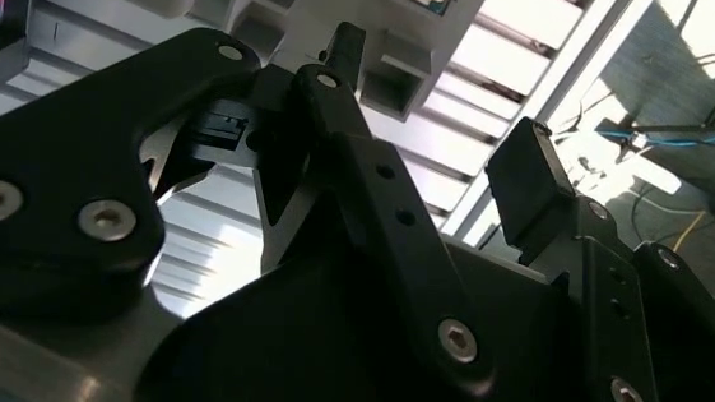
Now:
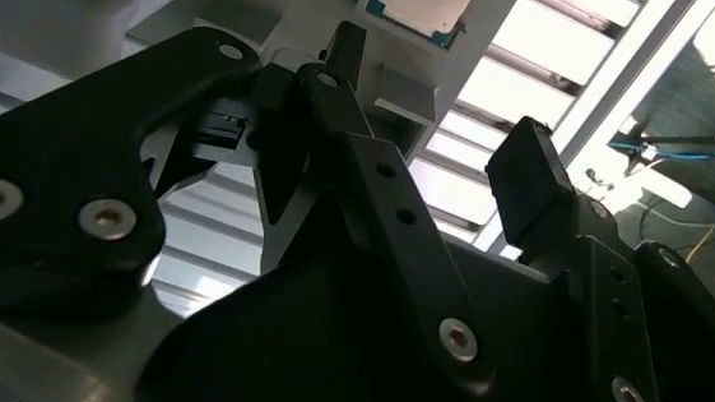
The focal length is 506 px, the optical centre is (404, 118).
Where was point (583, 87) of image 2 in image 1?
[557, 51]
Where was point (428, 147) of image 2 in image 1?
[425, 105]
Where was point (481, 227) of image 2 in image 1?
[472, 179]
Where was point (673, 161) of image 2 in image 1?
[662, 148]
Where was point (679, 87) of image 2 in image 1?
[668, 77]
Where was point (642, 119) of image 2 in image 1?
[633, 108]
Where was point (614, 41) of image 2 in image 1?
[583, 11]
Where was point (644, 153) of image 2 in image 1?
[634, 141]
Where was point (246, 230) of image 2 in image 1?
hidden
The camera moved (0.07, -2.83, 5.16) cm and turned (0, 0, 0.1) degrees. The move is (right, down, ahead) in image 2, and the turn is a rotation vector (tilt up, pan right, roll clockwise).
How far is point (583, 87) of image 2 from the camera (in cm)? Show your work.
In image 1: (557, 51)
Lens distortion: small
Without the rotation = (557, 51) rotated by (0, 0, -0.1) degrees = (557, 51)
Parallax in y = 51 - 87 = -36 px
Pixels from centre = 51 - 118 = -67 px
Depth = (focal length · move down - pixels from centre · move ahead) / parallax = (506 · (-2.83) - (-67) · 5.16) / (-36) = (-1431.98 - (-345.72)) / (-36) = -1086.26 / (-36) = 30.2 cm
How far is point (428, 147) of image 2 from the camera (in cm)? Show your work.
In image 1: (425, 105)
Lens distortion: small
Without the rotation = (425, 105) rotated by (0, 0, -0.1) degrees = (425, 105)
Parallax in y = 105 - 147 = -42 px
Pixels from centre = 105 - 118 = -13 px
Depth = (focal length · move down - pixels from centre · move ahead) / parallax = (506 · (-2.83) - (-13) · 5.16) / (-42) = (-1431.98 - (-67.08)) / (-42) = -1364.9 / (-42) = 32.5 cm
